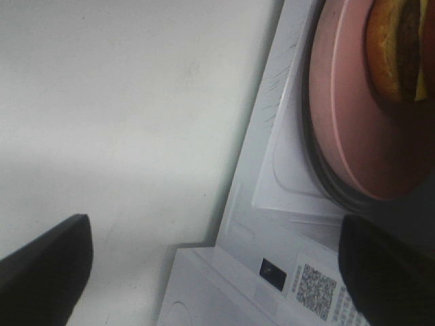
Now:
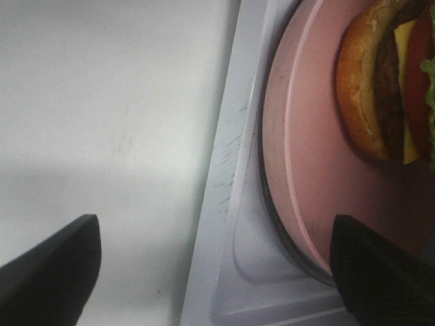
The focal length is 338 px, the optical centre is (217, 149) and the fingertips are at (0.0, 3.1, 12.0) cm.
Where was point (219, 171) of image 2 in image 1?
[267, 97]
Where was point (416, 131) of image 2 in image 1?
[428, 73]
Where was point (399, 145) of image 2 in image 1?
[412, 86]
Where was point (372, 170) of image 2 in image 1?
[387, 115]
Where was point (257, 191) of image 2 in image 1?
[296, 116]
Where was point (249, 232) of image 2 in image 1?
[286, 148]
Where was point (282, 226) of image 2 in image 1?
[319, 149]
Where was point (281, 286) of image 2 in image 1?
[303, 198]
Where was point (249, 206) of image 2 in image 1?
[289, 127]
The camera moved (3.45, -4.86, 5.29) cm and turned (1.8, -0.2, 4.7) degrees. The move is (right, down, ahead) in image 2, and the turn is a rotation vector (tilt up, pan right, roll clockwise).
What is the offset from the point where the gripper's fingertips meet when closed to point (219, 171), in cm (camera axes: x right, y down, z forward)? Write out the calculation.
In image 1: (267, 97)
Lens distortion: small
Without the rotation = (267, 97) rotated by (-1.8, 0.2, -4.7) degrees = (264, 104)
Parallax in y = 104 - 171 = -67 px
Pixels from centre = 104 - 149 = -45 px
Depth = (focal length × move down - pixels from centre × move ahead) / parallax = (338 × (-4.86) - (-45) × 5.29) / (-67) = (-1642.68 - (-238.05)) / (-67) = -1404.63 / (-67) = 21.0 cm
Right of the camera = (x - centre x) × depth / focal length = (219 - 217) × 21.0 / 338 = 0.1 cm
Down from the camera = (y - centre y) × depth / focal length = (171 - 149) × 21.0 / 338 = 1.4 cm
Offset = (right, down, depth) - fingertips = (0.1, 1.4, 21.0) - (0.0, 3.1, 12.0) = (0.1, -1.7, 9.0) cm
Between the fingers? no
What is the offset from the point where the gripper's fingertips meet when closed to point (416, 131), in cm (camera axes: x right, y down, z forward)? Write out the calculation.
In image 1: (428, 73)
Lens distortion: small
Without the rotation = (428, 73) rotated by (-1.8, 0.2, -4.7) degrees = (422, 67)
Parallax in y = 67 - 131 = -64 px
Pixels from centre = 67 - 149 = -82 px
Depth = (focal length × move down - pixels from centre × move ahead) / parallax = (338 × (-4.86) - (-82) × 5.29) / (-64) = (-1642.68 - (-433.78)) / (-64) = -1208.9 / (-64) = 18.9 cm
Right of the camera ≈ 10.9 cm
Down from the camera ≈ -1.0 cm
Offset = (right, down, depth) - fingertips = (10.9, -1.0, 18.9) - (0.0, 3.1, 12.0) = (10.9, -4.1, 6.9) cm
Between the fingers? no
